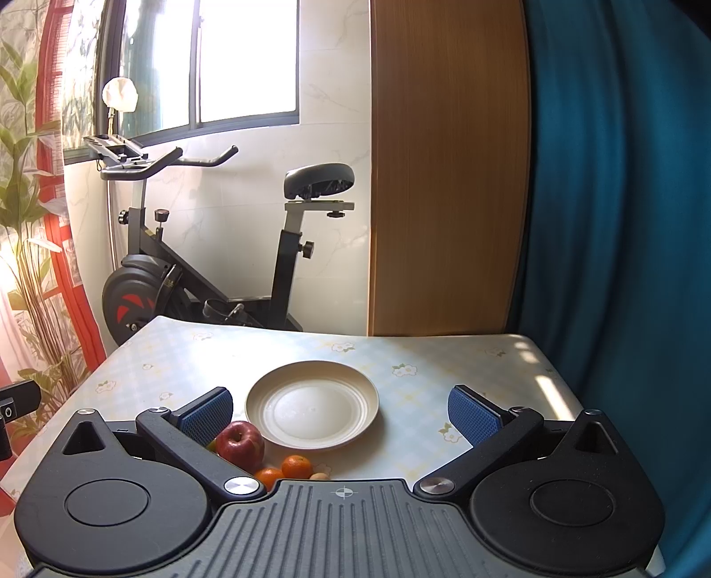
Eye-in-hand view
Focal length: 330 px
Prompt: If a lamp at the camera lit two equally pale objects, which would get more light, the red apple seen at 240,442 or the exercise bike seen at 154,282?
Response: the red apple

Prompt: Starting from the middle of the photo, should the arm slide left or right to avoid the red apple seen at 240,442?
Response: right

